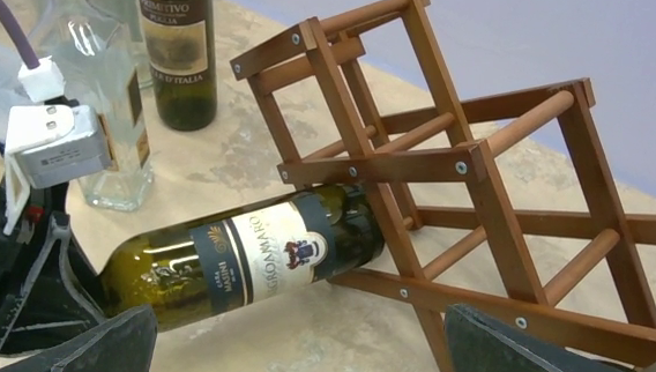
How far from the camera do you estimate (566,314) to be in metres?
0.290

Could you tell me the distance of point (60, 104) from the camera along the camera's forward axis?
0.272m

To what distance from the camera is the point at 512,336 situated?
10.8cm

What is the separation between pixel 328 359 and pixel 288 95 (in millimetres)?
372

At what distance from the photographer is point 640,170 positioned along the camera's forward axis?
636mm

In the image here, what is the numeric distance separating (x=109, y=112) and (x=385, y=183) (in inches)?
9.70

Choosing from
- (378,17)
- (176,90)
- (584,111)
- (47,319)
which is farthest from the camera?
(176,90)

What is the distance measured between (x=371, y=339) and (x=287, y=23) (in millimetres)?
556

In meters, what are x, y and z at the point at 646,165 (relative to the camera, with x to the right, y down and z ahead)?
(0.392, -0.025, 0.630)

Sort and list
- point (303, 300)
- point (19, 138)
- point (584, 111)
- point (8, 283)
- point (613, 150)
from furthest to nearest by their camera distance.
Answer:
point (613, 150), point (303, 300), point (584, 111), point (8, 283), point (19, 138)

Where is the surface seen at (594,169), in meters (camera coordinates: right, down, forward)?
(0.189, -0.012, 0.362)

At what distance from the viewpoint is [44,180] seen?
25.5 centimetres

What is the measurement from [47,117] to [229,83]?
439 millimetres

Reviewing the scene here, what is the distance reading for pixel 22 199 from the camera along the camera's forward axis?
0.839 ft

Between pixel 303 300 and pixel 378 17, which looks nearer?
pixel 378 17

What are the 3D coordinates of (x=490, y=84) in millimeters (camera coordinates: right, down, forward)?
(218, -136, 686)

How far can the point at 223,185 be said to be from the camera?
0.557 metres

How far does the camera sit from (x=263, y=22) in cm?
80.5

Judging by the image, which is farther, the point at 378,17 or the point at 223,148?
the point at 223,148

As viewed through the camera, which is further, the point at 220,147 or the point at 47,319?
the point at 220,147

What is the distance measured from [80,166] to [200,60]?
310 millimetres

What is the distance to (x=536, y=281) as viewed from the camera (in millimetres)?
307

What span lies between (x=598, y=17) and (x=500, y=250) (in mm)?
396
